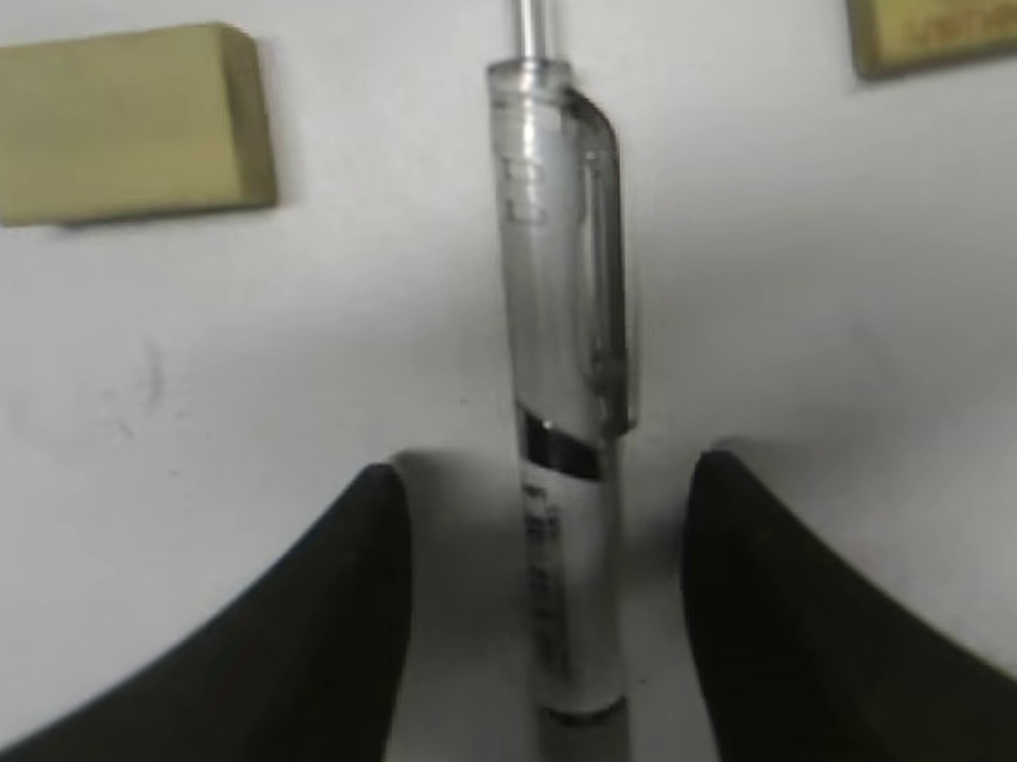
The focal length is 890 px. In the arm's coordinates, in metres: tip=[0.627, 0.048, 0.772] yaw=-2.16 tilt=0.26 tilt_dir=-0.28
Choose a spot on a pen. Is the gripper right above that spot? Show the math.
Pen: pixel (567, 398)
Going straight down, the gripper lands at: (550, 531)
Gap right in the image: about 0.002 m
Gap up in the image: about 0.020 m
Image right, in the arm's axes = (cos(yaw), sin(yaw)) = (cos(-2.16), sin(-2.16)) = (-0.556, -0.831)
Image up, in the arm's axes = (-sin(yaw), cos(yaw)) = (0.831, -0.556)
Move = gap right * image right + gap up * image up = 0.002 * (-0.556, -0.831) + 0.020 * (0.831, -0.556) = (0.016, -0.013) m
New position = tip + move = (0.627, 0.048) + (0.016, -0.013) = (0.643, 0.035) m
Distance to move = sqrt(0.016^2 + (-0.013)^2) = 0.021 m
Lined up (within 0.02 m)? 0.021 >= 0.02, so no
